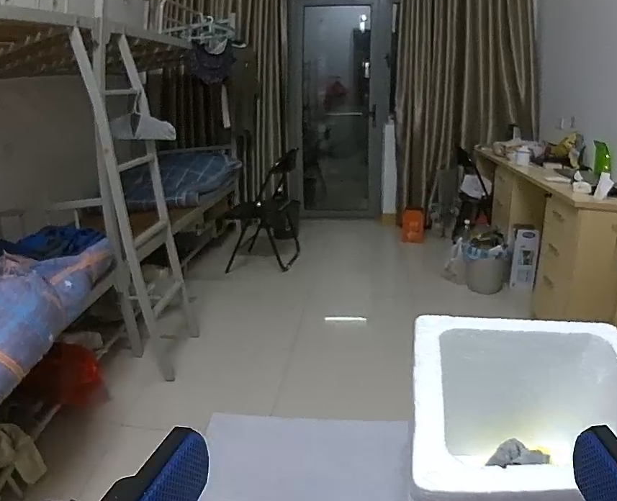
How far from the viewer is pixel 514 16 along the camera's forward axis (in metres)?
3.07

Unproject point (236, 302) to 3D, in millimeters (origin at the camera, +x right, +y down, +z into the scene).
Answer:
(-413, 288, 2493)

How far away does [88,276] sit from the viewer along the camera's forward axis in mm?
1535

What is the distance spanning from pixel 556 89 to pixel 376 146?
5.245ft

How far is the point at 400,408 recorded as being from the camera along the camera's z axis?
5.134 ft

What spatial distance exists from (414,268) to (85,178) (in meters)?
2.42

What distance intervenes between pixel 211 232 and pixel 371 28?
216.5 centimetres

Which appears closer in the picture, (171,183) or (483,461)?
(483,461)

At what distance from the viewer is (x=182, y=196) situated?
289.2 cm

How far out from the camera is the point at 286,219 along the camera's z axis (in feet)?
11.04

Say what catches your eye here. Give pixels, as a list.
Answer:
- dark glass door (335, 109)

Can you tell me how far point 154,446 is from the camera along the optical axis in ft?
4.66

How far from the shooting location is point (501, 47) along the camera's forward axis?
318.6cm

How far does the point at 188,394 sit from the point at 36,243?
92.3 centimetres

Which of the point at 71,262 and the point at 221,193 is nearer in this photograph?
the point at 71,262

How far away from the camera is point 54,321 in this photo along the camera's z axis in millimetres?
1139

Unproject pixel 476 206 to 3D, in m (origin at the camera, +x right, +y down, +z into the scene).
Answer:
(1.155, -0.321, 2.929)

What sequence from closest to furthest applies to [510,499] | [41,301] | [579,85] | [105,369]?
[510,499] < [41,301] < [105,369] < [579,85]
